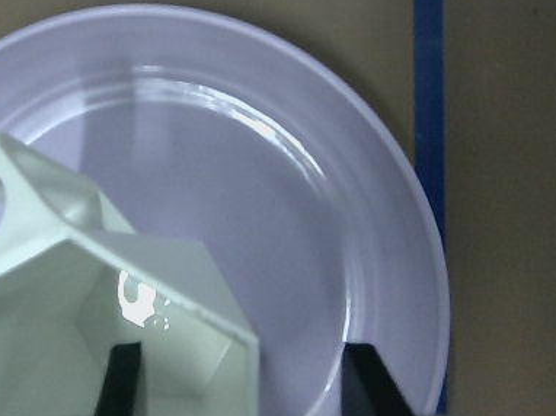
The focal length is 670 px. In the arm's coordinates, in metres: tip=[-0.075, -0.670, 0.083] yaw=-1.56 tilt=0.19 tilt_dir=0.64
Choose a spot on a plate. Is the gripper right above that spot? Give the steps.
Plate: at (224, 138)
Going straight down, the gripper lands at: (257, 307)
Error right in the picture ≈ -0.010 m
Error up in the picture ≈ 0.059 m
Picture right, in the arm's axes = (cos(yaw), sin(yaw)) = (cos(-1.56), sin(-1.56)) = (0.011, -1.000)
Picture up, in the arm's axes = (-sin(yaw), cos(yaw)) = (1.000, 0.011)
Move = error right × picture right + error up × picture up = -0.010 × (0.011, -1.000) + 0.059 × (1.000, 0.011) = (0.059, 0.011) m
New position = tip + move = (-0.075, -0.670) + (0.059, 0.011) = (-0.016, -0.659) m
Distance to move = √(0.059² + 0.011²) = 0.060 m
Lined up (within 0.02 m)? 0.060 ≥ 0.02, so no
